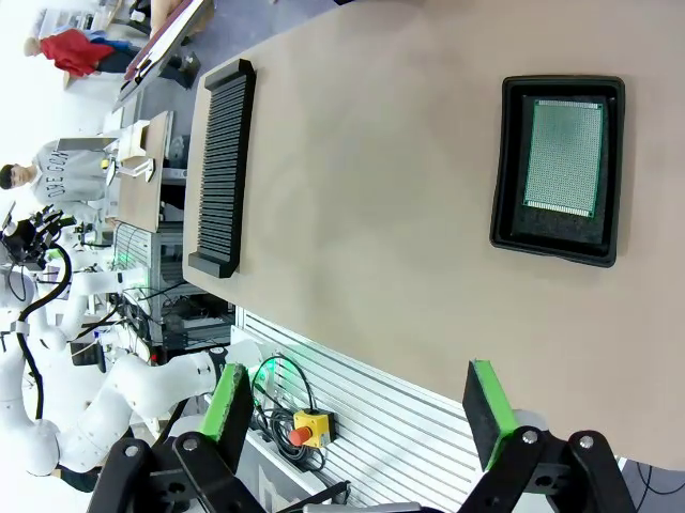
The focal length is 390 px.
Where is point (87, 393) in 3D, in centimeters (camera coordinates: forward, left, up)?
(393.1, 326.0, -165.4)

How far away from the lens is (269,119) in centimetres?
73.1

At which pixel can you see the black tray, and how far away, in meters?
[504,161], 0.379 meters

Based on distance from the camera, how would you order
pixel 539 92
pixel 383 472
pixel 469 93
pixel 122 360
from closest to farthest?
1. pixel 539 92
2. pixel 469 93
3. pixel 383 472
4. pixel 122 360

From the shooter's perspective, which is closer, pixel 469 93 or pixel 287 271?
pixel 469 93

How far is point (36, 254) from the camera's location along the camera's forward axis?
647 millimetres

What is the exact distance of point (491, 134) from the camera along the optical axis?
1.355 feet

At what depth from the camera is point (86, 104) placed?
3.809 m

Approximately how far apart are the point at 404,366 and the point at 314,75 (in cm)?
51.2

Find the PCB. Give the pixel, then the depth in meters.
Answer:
[564,159], 0.345 meters

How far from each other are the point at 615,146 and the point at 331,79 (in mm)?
464

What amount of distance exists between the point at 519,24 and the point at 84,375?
5.341 m

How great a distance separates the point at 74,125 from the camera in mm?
3740

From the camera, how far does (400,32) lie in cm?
49.4

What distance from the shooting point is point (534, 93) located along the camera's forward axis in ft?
1.171

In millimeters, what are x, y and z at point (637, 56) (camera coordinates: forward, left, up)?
(275, -309, 219)

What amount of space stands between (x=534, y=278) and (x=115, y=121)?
4.109m

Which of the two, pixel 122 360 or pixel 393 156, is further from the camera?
pixel 122 360

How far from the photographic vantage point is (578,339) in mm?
352
